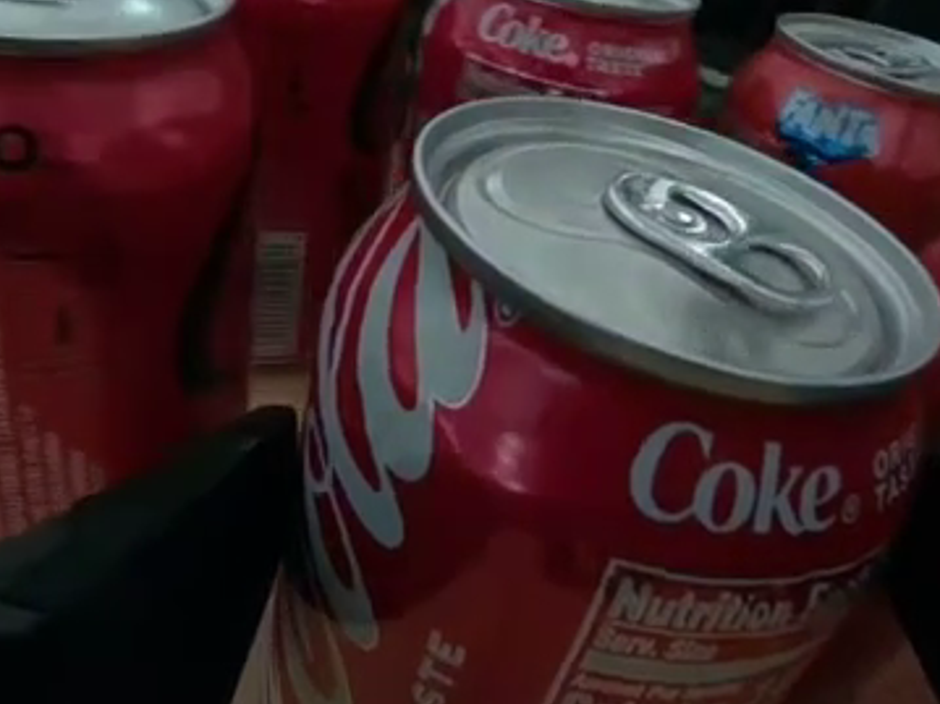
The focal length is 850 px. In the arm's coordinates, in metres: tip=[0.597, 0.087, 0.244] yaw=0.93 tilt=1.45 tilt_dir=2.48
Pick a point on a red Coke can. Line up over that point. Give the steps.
Red Coke can: pixel (629, 454)
Going straight down, the gripper lands at: (581, 451)
Gap right in the picture ≈ -0.004 m
Gap up in the picture ≈ -0.032 m
Picture right, in the arm's axes = (cos(yaw), sin(yaw)) = (cos(0.93), sin(0.93)) = (0.598, 0.802)
Picture up, in the arm's axes = (-sin(yaw), cos(yaw)) = (-0.802, 0.598)
Move = gap right × picture right + gap up × picture up = -0.004 × (0.598, 0.802) + (-0.032) × (-0.802, 0.598) = (0.023, -0.022) m
New position = tip + move = (0.597, 0.087) + (0.023, -0.022) = (0.620, 0.065) m
Distance to move = √(0.023² + (-0.022)²) = 0.032 m
Already lined up (within 0.02 m)? 0.032 ≥ 0.02, so no
